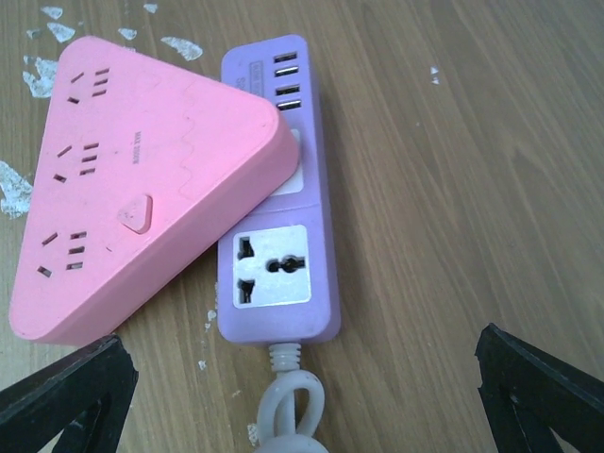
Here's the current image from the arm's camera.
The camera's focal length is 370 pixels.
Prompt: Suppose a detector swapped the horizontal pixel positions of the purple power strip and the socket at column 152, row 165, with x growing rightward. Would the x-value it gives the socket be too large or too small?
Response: too large

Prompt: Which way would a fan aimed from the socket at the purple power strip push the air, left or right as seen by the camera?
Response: right

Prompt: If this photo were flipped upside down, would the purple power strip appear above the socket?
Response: yes

